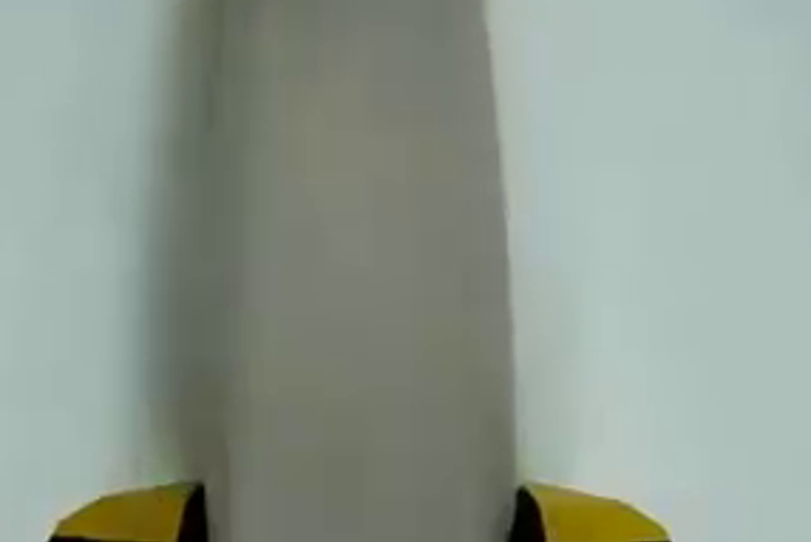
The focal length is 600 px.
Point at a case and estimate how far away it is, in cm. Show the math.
Pixel: (350, 253)
Edge pixels: (214, 268), (509, 268)
Apparent size = 509 − 214 = 295 px
Actual size ≈ 5.3 cm
Distance = focal length × actual size ÷ apparent size = 600 × 5.3 ÷ 295 = 10.8 cm
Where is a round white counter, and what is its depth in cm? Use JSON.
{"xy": [741, 197], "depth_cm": 12.9}
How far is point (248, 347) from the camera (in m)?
0.10
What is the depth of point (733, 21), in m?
0.14
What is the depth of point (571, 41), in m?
0.14
